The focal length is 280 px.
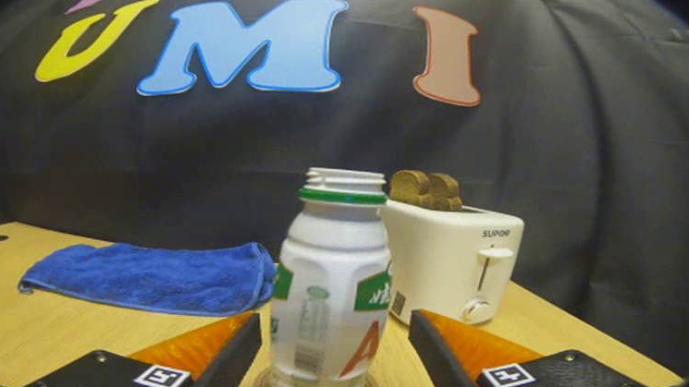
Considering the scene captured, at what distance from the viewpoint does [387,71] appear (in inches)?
16.23

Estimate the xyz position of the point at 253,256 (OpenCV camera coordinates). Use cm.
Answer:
(-12.1, 9.4, 35.4)

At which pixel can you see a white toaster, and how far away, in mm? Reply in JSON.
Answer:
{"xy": [450, 260], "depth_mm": 238}

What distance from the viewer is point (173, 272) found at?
260mm

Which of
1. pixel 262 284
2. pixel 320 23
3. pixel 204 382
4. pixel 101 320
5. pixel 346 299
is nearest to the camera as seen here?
pixel 204 382

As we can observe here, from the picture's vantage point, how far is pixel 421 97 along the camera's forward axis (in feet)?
1.404

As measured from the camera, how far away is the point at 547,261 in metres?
0.482

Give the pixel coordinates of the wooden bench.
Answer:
[30,332]

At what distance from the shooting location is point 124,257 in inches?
10.49

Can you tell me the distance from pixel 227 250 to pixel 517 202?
0.531m

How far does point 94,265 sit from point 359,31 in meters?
0.555

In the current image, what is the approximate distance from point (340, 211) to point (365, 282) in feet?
0.123

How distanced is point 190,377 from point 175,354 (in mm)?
23

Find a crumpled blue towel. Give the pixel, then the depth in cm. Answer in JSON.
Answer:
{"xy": [154, 278], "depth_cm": 23.4}

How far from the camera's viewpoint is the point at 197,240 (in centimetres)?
39.5

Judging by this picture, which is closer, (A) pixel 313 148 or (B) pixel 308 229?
(B) pixel 308 229

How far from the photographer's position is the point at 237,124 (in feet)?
1.259

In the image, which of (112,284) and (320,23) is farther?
(320,23)

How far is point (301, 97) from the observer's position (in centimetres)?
39.5

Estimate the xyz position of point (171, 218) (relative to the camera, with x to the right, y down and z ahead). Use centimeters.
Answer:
(-27.5, 3.8, 38.5)
